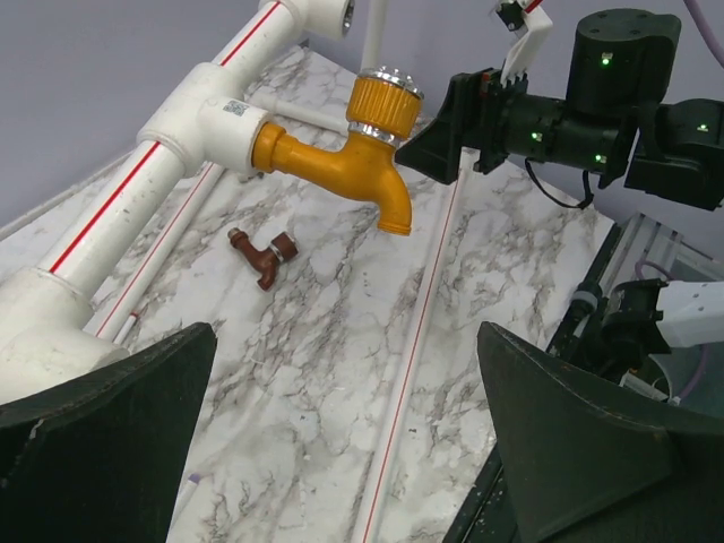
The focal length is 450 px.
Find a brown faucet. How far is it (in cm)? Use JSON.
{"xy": [265, 260], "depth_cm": 62.2}
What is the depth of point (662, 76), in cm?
32.9
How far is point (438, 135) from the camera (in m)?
0.429
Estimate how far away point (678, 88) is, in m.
0.620
